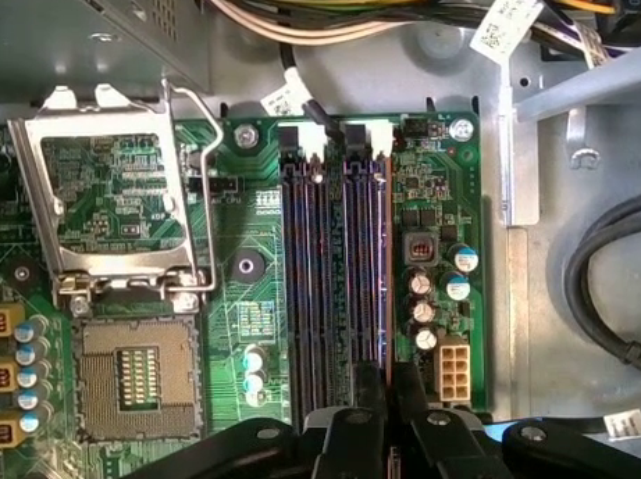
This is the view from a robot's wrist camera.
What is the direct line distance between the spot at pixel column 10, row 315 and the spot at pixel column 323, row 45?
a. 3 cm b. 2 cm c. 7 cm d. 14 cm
d. 14 cm
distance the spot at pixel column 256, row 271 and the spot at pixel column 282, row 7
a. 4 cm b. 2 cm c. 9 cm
c. 9 cm
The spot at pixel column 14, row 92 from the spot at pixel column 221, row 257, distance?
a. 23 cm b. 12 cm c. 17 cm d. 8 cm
d. 8 cm
